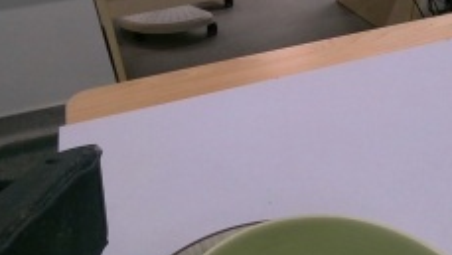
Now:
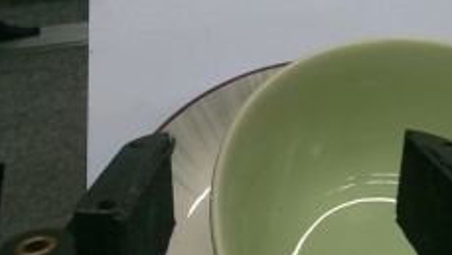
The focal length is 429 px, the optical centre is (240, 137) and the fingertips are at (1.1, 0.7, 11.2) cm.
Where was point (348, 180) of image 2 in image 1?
out of view
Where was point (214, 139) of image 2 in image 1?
out of view
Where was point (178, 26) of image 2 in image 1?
[136, 198]
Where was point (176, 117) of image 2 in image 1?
out of view
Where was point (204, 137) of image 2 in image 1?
out of view
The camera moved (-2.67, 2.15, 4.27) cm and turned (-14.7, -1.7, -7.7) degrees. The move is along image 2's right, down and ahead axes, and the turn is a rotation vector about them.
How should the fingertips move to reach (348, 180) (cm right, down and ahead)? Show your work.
In image 1: out of view, so can't triangulate
Depth by eye ≈ 16.5 cm
Right of the camera = (x - centre x) * depth / focal length = (348 - 240) * 16.5 / 429 = 4.2 cm
Down from the camera = (y - centre y) * depth / focal length = (180 - 137) * 16.5 / 429 = 1.7 cm
Offset = (right, down, depth) - fingertips = (4.2, 1.7, 16.5) - (1.1, 0.7, 11.2) = (3.1, 1.0, 5.3) cm
Between the fingers? no
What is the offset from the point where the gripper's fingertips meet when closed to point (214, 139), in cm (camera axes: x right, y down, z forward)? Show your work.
In image 1: out of view, so can't triangulate
Depth by eye ≈ 17.9 cm
Right of the camera = (x - centre x) * depth / focal length = (214 - 240) * 17.9 / 429 = -1.1 cm
Down from the camera = (y - centre y) * depth / focal length = (139 - 137) * 17.9 / 429 = 0.1 cm
Offset = (right, down, depth) - fingertips = (-1.1, 0.1, 17.9) - (1.1, 0.7, 11.2) = (-2.2, -0.6, 6.7) cm
Between the fingers? no
